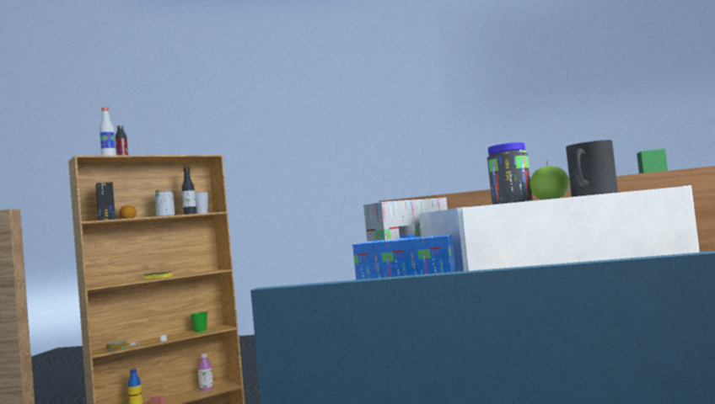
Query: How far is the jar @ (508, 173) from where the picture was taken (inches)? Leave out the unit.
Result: 41.3
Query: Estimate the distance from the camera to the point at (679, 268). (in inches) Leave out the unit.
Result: 20.7
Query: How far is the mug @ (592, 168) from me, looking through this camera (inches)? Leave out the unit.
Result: 37.1
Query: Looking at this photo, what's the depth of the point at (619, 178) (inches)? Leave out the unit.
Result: 59.5
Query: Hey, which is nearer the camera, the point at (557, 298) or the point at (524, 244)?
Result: point at (557, 298)
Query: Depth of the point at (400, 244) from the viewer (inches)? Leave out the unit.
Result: 33.8
